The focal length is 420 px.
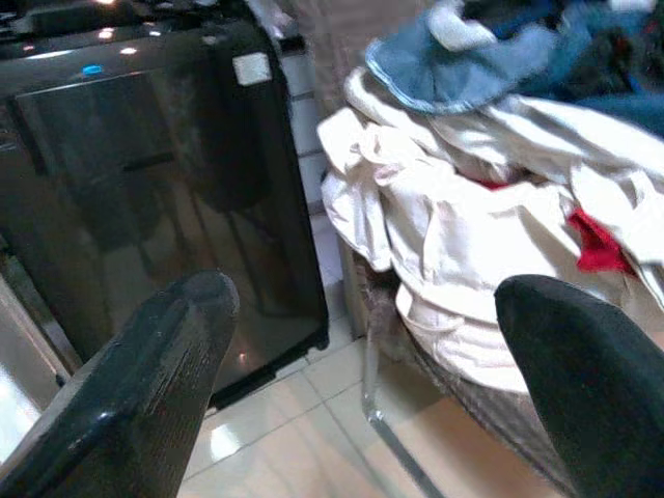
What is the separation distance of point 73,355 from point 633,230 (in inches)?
33.70

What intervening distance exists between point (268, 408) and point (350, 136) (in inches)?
25.89

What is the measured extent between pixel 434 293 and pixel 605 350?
431 mm

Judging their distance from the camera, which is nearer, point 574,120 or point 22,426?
point 574,120

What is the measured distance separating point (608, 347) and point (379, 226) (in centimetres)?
49.1

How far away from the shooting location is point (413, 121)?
0.48 meters

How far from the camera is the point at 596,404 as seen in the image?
6.9cm

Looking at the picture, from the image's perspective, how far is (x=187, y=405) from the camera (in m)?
0.07

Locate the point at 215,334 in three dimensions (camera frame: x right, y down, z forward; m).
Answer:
(-0.025, 0.017, 0.087)

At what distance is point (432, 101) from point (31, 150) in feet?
2.09

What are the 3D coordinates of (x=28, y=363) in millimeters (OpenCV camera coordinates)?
(-494, 183, 674)

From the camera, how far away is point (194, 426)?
0.259 feet

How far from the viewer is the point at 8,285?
66.0 cm

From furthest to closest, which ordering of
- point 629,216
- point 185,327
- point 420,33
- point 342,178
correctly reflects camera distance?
1. point 342,178
2. point 420,33
3. point 629,216
4. point 185,327

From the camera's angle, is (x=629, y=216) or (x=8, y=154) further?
(x=8, y=154)

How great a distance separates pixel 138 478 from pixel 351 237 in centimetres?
57.0

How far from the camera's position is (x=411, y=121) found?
0.48m

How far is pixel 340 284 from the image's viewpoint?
1.14m

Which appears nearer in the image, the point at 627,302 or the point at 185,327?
the point at 185,327

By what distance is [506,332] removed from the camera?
9.9 centimetres

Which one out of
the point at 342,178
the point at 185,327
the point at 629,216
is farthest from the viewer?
the point at 342,178

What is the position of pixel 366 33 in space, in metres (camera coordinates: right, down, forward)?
(0.045, -0.298, 0.572)

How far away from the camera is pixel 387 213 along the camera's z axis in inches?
21.18
